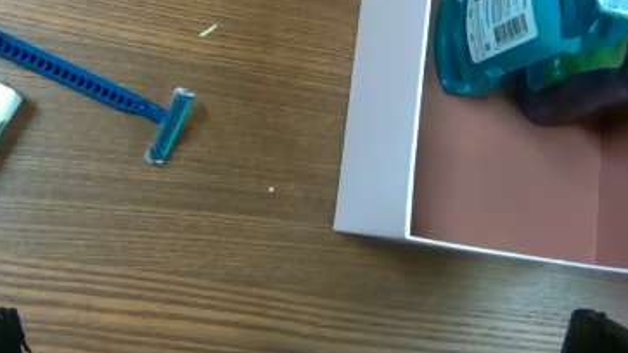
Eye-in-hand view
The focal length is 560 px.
Q1. Looking at the photo, should the gripper move up or down to decrease its distance from the teal bottle seen at (x=538, y=6)?
A1. up

Q2. As seen in the frame, should the teal bottle seen at (x=538, y=6) be carried up or down to reach the box seen at (x=608, y=196)?
A2. down

Q3. How should the gripper move sideways to line up with the teal bottle seen at (x=538, y=6): to the left or to the right?
A3. right

Q4. moving the box seen at (x=608, y=196) right: does that increase its distance from the gripper? Answer yes or no.
A4. yes

